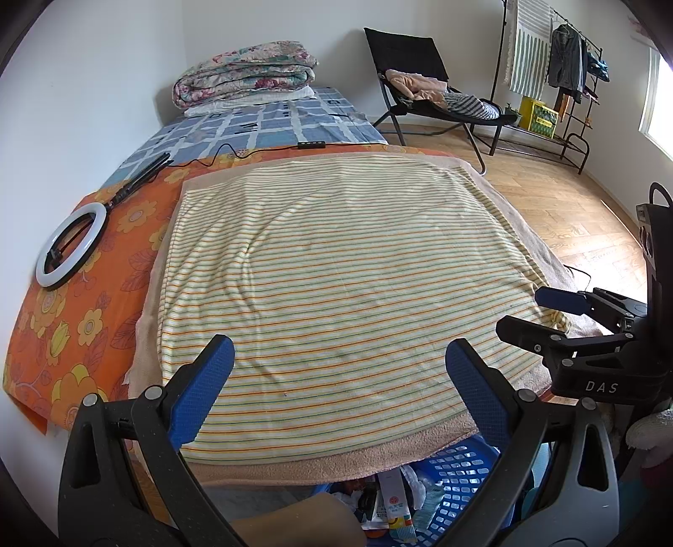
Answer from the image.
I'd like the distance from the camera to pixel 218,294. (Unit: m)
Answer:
About 0.279 metres.
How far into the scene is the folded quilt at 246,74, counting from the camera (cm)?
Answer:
About 94.6 centimetres.
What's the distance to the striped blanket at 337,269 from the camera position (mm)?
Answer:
About 314 millimetres.
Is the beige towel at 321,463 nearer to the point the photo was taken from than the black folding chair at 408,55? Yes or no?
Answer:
Yes.
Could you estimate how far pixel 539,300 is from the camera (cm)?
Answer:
About 18.5 centimetres.
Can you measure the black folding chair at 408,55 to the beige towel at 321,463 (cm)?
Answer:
About 189.2 centimetres.
